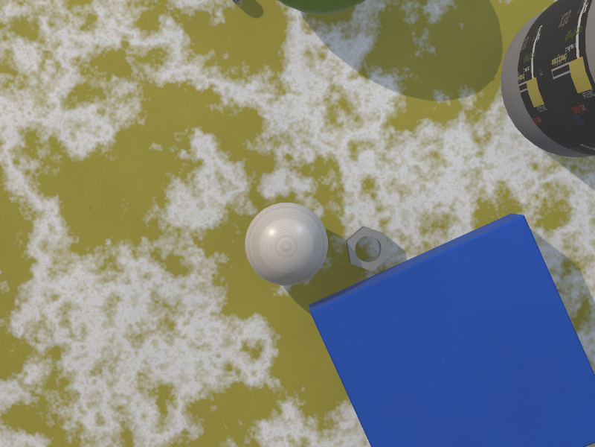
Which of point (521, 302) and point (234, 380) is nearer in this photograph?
point (521, 302)

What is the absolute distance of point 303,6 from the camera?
1.546 ft

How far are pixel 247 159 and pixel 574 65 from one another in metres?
0.187

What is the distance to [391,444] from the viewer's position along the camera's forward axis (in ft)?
1.603

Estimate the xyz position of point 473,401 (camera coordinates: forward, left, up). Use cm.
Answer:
(48.8, -8.3, -8.4)

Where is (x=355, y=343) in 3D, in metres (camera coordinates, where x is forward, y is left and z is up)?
(0.487, -0.027, -0.057)

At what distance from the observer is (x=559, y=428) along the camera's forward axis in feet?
1.603

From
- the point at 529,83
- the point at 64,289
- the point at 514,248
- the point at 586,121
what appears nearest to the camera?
the point at 586,121

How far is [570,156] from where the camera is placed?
0.507m

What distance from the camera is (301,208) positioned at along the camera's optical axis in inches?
19.22

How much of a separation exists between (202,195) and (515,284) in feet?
0.520

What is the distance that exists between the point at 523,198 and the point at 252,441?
182mm

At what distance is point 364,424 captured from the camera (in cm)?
48.8

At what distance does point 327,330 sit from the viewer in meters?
0.487

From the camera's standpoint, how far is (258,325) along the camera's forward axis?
0.517 meters

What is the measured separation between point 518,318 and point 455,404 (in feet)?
0.164
